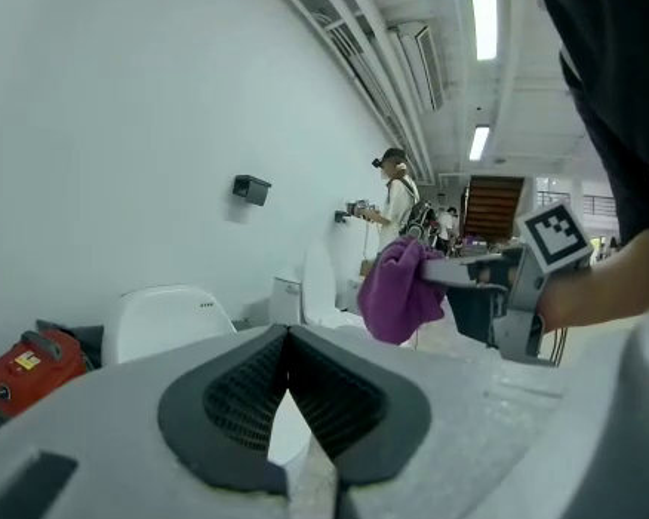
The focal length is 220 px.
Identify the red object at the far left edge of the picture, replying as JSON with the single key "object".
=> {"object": "bag"}
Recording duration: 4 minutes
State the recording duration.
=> 4 minutes
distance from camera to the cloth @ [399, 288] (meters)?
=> 0.28 m
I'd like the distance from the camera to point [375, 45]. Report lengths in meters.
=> 1.46 m
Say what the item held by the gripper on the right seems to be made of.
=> It seems to be made of soft fabric.
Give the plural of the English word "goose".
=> Geese
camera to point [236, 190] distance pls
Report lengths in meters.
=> 1.04 m
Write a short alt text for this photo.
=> Handheld grippers at work in a room with toilets
